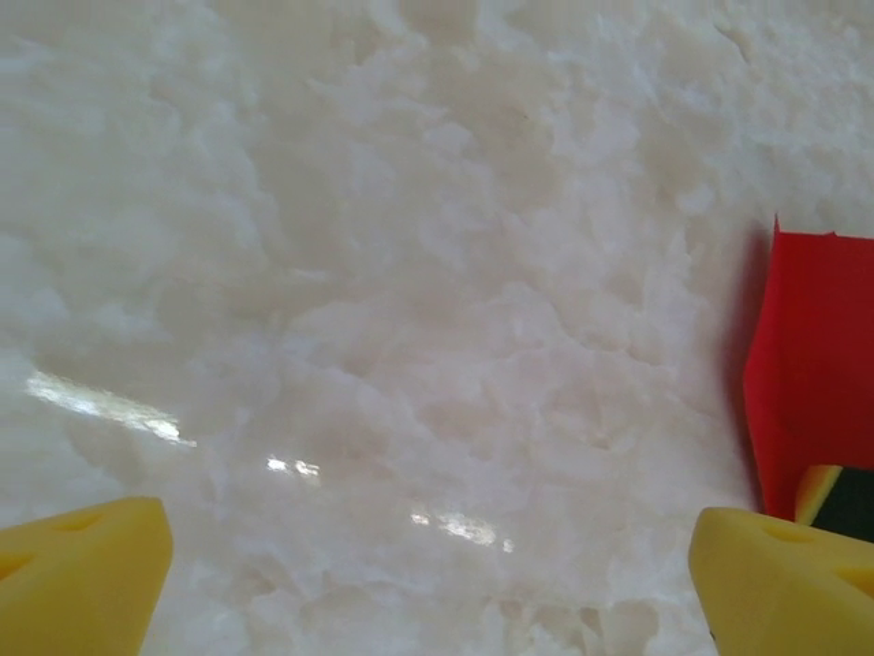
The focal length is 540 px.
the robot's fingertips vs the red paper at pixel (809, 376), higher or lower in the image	lower
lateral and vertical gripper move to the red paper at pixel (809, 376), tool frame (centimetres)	right: 18.7, then down: 6.3
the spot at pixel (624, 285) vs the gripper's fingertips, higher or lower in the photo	higher
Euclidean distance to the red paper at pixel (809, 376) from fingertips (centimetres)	25.4
